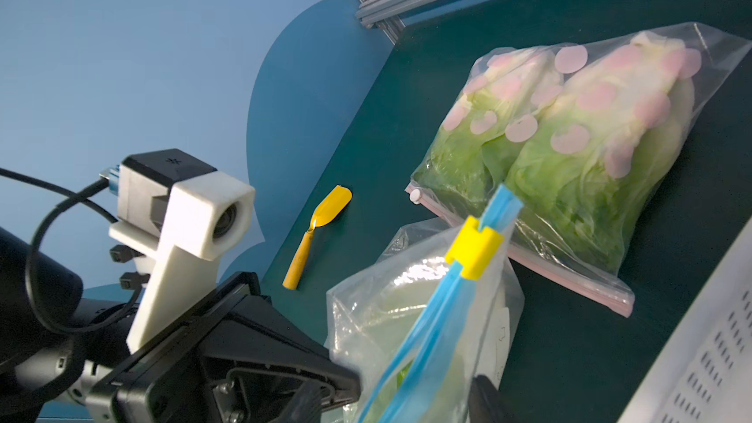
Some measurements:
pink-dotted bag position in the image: 721,49
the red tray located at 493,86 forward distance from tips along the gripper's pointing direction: not in the image
